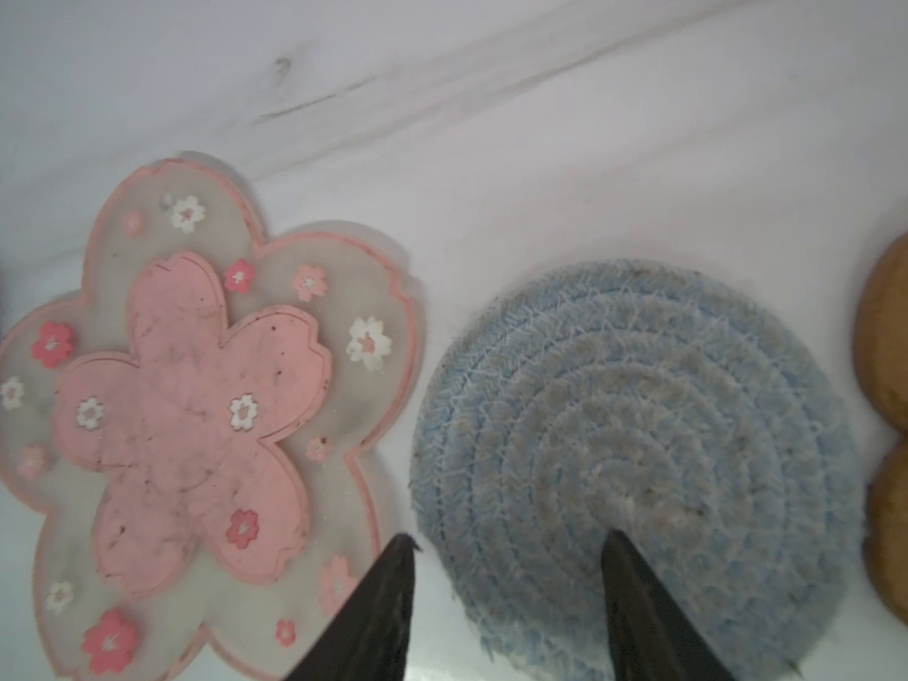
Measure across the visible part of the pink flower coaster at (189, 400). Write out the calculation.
True size ≈ 15.8 cm
Edges: (44, 647), (344, 236)
Size in the image = √((344 − 44)² + (647 − 236)²) = 509 px
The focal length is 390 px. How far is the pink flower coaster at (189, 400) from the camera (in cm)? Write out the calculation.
Distance = focal length × true size ÷ size in the image = 390 × 15.8 ÷ 509 = 12.1 cm
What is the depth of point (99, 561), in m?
0.125
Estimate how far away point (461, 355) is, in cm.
10.9
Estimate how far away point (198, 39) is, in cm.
13.4
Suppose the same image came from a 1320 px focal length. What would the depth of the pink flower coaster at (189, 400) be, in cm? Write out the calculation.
Distance = focal length × true size ÷ size in the image = 1320 × 15.8 ÷ 509 = 41.0 cm
